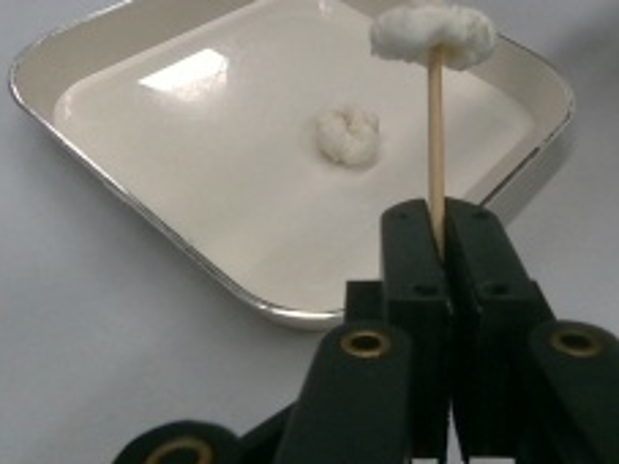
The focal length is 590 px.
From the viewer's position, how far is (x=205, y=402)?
148 millimetres

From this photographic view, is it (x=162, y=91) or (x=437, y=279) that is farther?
(x=162, y=91)

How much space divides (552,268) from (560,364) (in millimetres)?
124

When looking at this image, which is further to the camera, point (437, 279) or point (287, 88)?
point (287, 88)

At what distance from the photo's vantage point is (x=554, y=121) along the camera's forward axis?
0.667 feet

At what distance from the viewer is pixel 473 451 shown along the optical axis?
76mm

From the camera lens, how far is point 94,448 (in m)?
0.140

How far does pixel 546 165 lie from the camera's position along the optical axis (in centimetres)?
20.7

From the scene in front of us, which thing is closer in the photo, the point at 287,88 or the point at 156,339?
the point at 156,339

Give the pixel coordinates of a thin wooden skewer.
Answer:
[437,148]

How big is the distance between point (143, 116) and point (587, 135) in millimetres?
165

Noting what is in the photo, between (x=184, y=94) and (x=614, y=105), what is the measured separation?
0.172 m

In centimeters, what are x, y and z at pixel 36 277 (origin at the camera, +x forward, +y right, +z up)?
(16.9, -7.3, -1.2)

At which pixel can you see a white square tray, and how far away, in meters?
(66, 58), 0.212 meters

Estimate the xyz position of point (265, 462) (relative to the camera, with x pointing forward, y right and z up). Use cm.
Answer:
(6.5, -0.4, -2.5)

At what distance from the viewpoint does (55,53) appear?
0.208 meters

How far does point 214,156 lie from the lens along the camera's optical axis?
19.9 centimetres

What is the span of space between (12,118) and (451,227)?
0.171 m

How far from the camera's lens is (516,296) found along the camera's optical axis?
0.240 feet
